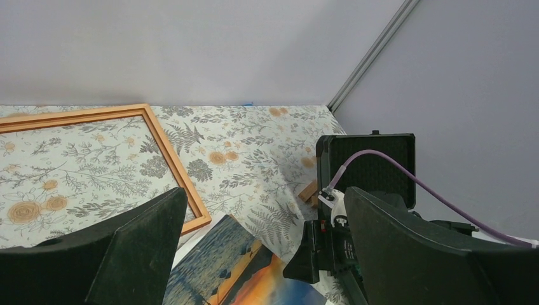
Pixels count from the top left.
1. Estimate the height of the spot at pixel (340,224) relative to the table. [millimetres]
160
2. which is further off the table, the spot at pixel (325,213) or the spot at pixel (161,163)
spot at pixel (325,213)
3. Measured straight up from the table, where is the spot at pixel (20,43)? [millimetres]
142
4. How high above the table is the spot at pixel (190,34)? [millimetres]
200
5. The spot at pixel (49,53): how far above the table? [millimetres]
126
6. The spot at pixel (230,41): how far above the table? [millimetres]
198
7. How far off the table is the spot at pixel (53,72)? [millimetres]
84
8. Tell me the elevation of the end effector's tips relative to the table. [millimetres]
390
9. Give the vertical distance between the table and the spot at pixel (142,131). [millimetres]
0
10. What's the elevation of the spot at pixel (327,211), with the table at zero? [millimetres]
150
